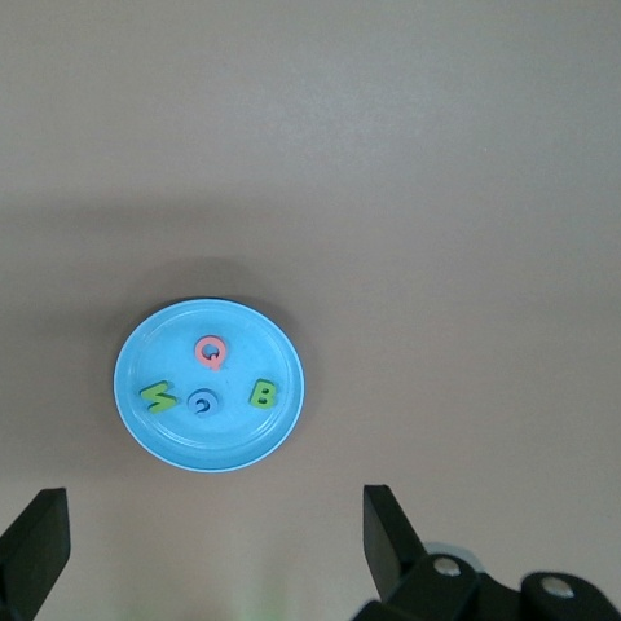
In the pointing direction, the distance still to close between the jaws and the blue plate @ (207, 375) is thirty-seven centimetres.
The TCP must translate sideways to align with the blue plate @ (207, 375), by three centimetres left.
